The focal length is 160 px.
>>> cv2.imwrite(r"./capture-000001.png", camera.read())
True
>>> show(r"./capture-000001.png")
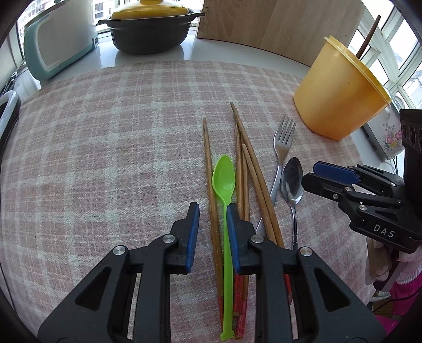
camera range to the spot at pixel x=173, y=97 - 182 mm
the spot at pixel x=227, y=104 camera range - 197 mm
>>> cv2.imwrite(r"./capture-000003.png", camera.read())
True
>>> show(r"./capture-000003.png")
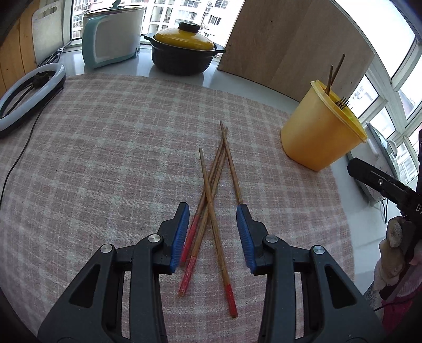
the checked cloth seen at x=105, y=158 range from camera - 179 mm
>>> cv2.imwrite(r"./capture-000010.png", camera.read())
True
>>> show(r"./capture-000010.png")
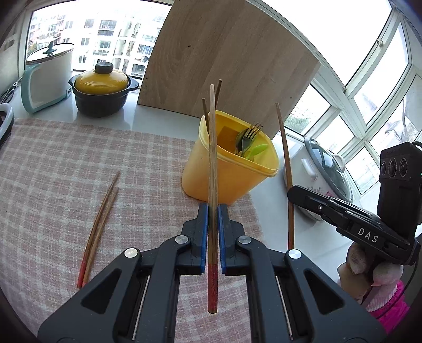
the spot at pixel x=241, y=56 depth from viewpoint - 390 mm
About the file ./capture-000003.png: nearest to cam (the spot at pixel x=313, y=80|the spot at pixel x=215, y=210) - the spot at pixel x=215, y=210
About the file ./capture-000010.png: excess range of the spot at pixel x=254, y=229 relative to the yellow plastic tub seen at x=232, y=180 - 75 mm
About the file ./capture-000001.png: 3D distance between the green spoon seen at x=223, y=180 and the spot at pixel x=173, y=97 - 118 mm
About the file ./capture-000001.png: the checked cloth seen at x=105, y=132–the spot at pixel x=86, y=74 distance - 148 mm
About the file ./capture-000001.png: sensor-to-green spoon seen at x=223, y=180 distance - 144 mm
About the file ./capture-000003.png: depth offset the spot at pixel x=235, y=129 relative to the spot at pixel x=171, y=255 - 213 mm
